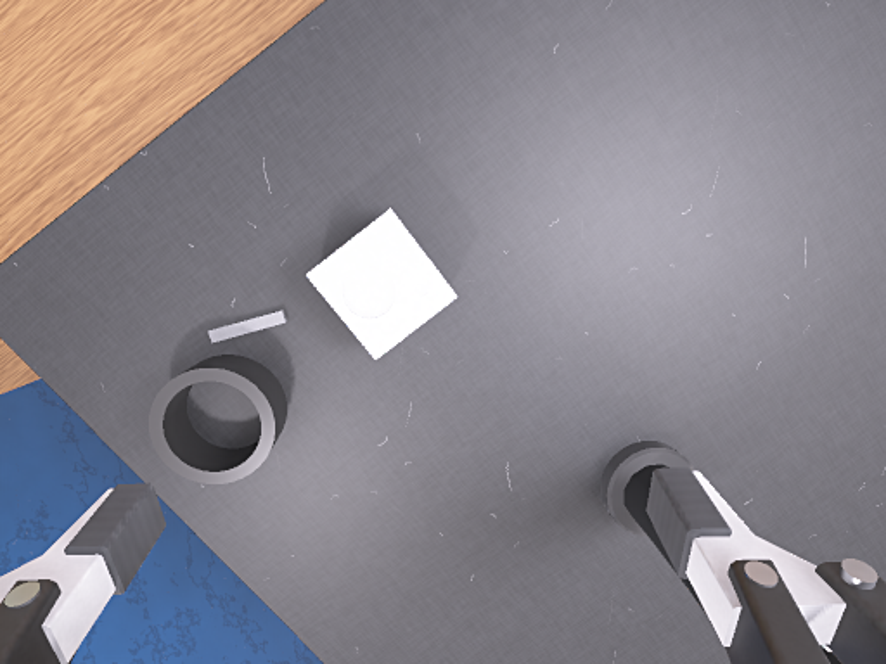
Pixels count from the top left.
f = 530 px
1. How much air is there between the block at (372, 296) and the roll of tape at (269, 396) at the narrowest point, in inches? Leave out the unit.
3.5
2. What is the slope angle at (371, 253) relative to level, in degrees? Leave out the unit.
0
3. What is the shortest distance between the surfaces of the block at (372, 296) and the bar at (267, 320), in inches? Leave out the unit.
1.8
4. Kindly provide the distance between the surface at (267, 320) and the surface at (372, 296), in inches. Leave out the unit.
4.3
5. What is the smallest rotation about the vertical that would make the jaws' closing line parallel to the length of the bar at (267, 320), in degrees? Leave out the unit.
13
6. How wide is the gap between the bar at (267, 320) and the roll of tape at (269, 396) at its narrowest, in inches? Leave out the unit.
0.5
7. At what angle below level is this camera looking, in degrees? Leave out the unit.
79
